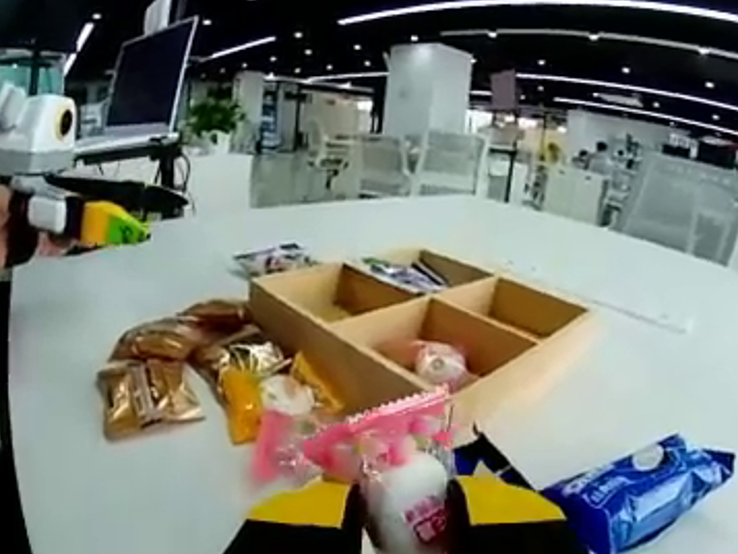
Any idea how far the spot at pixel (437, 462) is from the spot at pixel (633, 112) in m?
Approximately 6.3 m
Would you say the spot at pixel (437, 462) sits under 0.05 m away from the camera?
No
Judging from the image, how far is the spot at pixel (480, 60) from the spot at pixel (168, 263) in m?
Approximately 6.0 m
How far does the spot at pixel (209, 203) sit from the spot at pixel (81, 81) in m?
Approximately 5.1 m
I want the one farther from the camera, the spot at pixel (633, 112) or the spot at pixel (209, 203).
The spot at pixel (633, 112)
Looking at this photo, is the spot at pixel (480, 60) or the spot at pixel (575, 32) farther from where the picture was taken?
The spot at pixel (480, 60)
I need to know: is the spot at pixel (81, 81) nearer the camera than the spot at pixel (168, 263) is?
No
